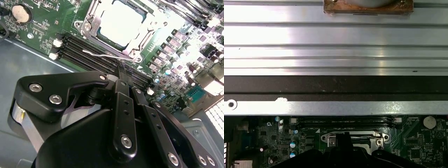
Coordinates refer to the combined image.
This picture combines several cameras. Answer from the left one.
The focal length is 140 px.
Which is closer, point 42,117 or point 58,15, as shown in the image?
point 42,117

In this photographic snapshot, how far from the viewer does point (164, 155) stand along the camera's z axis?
0.209 feet

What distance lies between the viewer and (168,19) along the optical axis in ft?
0.547

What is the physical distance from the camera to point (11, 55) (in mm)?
176

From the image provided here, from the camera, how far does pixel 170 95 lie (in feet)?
0.758

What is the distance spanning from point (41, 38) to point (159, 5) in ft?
0.516

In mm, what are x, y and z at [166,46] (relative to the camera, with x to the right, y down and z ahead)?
(72, -48, 178)

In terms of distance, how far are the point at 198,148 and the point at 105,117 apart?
0.199 ft

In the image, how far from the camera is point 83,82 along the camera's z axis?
0.312 ft

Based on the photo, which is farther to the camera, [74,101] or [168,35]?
[168,35]

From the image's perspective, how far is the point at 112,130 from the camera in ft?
0.221

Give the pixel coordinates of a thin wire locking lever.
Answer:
(109, 56)

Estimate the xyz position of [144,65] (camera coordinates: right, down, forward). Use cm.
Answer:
(4.8, -2.5, 20.3)

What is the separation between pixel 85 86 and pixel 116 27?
4.04 inches

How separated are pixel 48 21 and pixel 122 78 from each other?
0.412 ft

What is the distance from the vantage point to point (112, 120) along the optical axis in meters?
0.076

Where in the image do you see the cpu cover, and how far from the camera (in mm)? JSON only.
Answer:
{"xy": [139, 44], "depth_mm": 182}

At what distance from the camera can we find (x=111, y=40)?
17.9 centimetres

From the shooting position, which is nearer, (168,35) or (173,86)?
(168,35)
